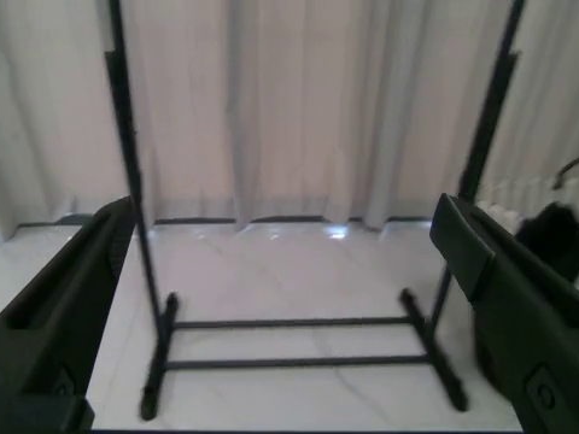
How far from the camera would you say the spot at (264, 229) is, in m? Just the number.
1.61
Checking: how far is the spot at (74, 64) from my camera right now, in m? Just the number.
1.26
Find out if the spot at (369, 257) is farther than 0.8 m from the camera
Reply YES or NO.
YES.
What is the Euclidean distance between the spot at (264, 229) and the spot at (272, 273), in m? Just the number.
0.29
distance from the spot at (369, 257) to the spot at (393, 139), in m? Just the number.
0.44
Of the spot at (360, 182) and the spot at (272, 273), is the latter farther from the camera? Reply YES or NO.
NO.
